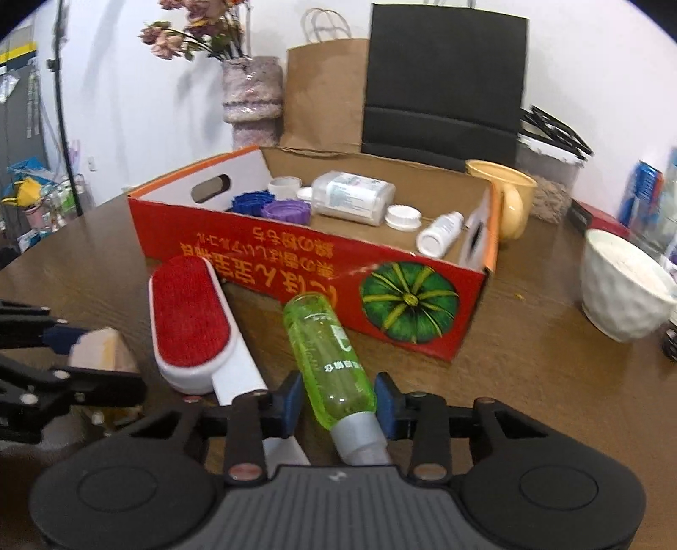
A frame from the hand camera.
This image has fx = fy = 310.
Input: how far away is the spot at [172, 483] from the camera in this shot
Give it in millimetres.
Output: That's 47 mm.
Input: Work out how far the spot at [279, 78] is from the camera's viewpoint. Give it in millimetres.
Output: Estimated at 542 mm.
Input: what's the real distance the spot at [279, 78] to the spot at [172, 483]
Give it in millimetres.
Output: It's about 724 mm.
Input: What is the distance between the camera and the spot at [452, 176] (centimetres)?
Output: The depth is 32.8 cm.
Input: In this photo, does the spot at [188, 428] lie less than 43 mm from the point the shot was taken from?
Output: no
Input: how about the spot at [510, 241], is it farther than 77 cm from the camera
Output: no
